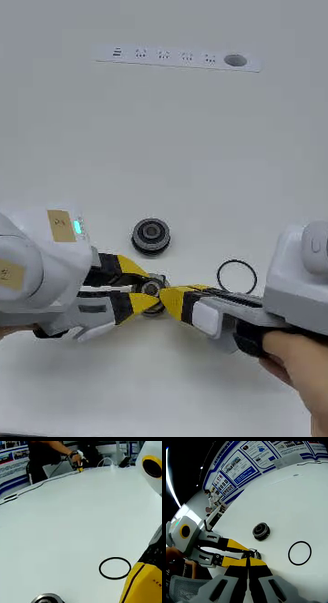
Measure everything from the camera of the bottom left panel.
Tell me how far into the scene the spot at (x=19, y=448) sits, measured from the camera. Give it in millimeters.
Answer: 2267 millimeters
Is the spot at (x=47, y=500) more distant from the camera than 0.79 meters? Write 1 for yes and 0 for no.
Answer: 0
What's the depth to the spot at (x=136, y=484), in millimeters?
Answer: 644 millimeters
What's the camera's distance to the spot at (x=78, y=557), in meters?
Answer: 0.233 meters
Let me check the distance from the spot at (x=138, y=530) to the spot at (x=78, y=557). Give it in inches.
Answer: 5.0 inches
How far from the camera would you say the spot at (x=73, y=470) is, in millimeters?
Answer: 1698 millimeters
